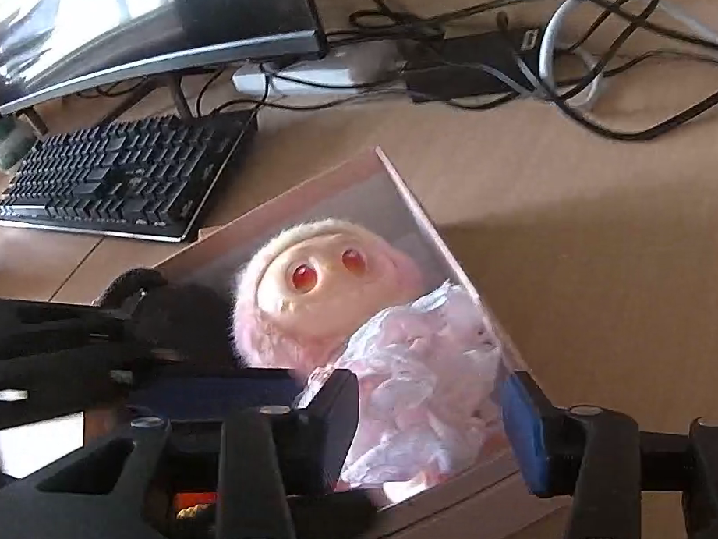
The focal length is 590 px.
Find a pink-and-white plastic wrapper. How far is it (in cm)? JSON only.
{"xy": [426, 362], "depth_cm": 18.2}
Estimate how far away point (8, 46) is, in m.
0.60
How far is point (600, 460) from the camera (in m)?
0.08
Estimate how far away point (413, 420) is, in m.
0.17
